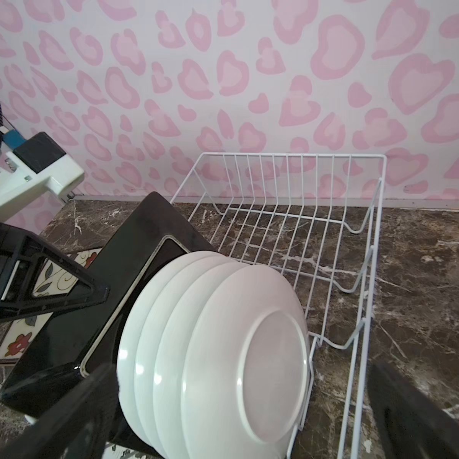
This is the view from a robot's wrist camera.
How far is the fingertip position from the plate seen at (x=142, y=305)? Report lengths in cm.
17.6

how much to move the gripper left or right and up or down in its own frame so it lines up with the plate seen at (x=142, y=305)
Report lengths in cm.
left: 9.5 and down: 8.0

